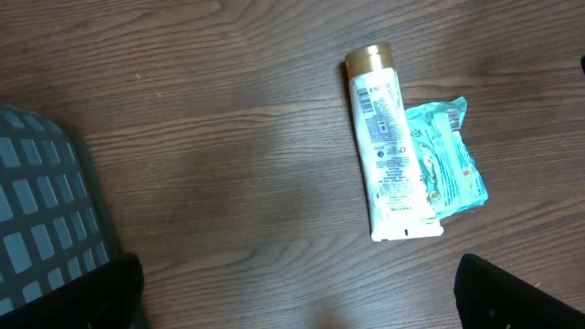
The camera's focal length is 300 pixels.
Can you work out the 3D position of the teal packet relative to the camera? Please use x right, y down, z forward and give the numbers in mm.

170, 13, 318

